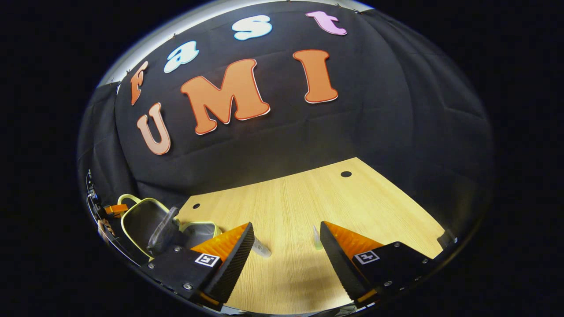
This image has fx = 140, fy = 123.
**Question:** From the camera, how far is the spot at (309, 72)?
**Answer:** The depth is 0.443m.

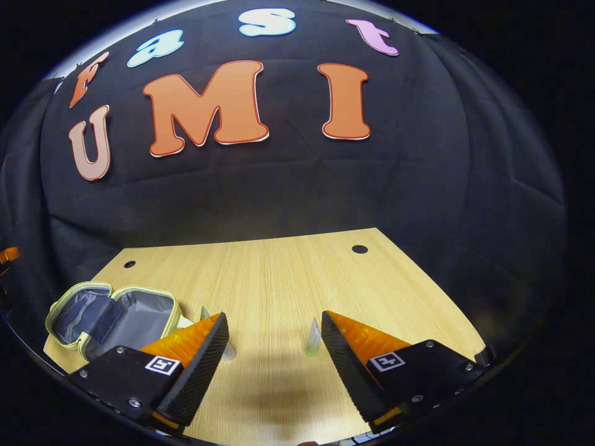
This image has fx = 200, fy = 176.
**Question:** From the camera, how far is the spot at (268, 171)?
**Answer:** The depth is 0.535m.

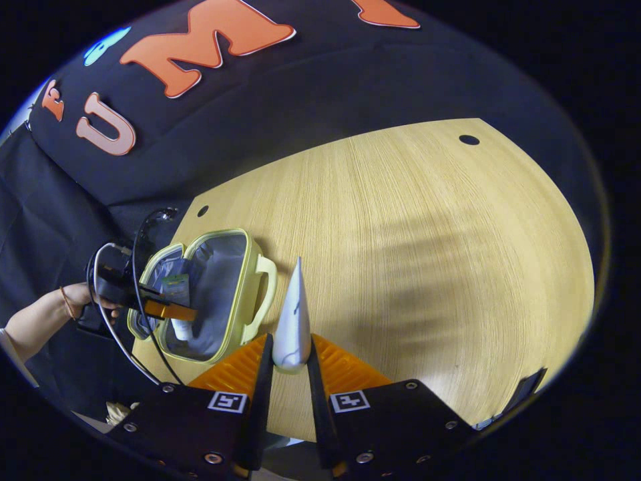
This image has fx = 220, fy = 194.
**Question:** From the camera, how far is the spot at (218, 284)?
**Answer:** The depth is 0.392m.

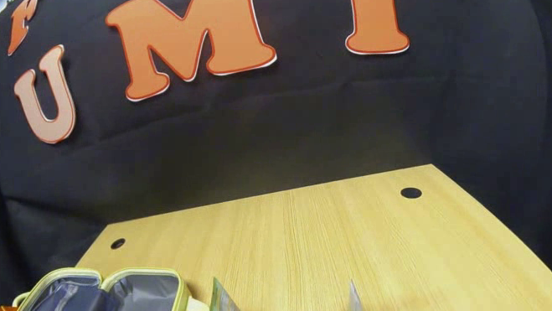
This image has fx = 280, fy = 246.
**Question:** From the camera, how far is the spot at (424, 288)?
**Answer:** The depth is 0.309m.

